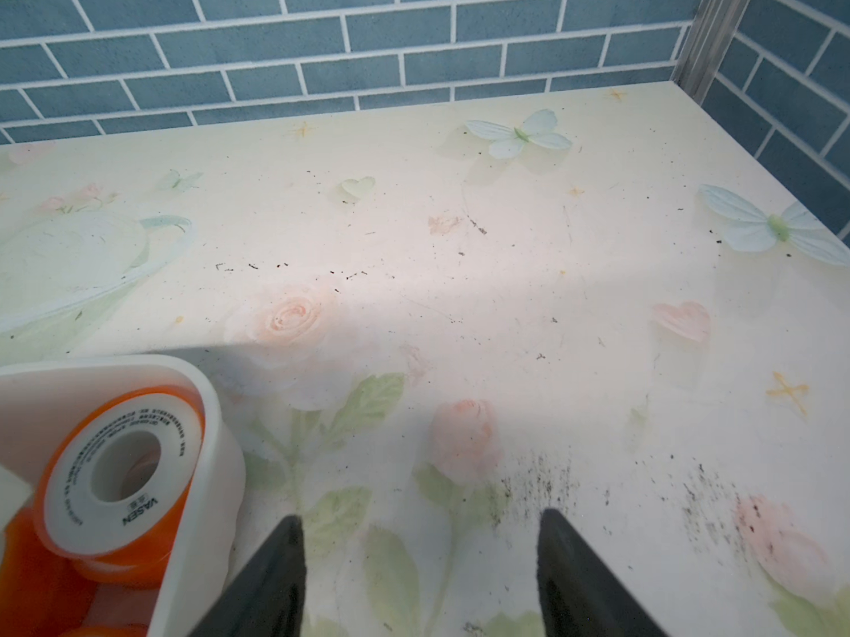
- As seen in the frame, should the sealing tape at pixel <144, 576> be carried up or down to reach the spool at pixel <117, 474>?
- Up.
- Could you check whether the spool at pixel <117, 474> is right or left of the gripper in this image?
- Left.
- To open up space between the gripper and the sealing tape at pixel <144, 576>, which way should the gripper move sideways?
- Right.
